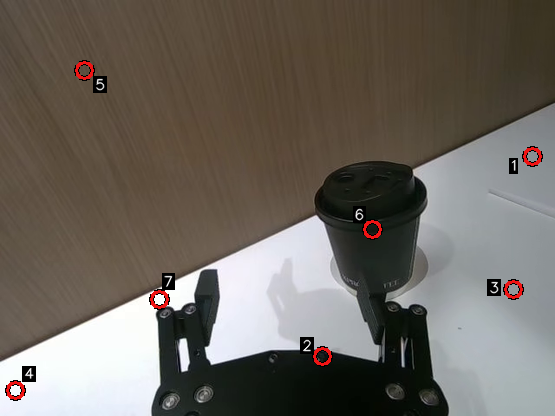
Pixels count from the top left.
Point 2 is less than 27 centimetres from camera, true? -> yes
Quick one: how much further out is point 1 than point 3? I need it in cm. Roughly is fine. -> 18 centimetres
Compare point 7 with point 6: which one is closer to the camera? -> point 6
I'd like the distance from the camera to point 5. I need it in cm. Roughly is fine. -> 28 centimetres
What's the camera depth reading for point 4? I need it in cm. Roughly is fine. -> 30 centimetres
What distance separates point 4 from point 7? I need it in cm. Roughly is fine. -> 14 centimetres
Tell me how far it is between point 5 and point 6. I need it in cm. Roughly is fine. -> 27 centimetres
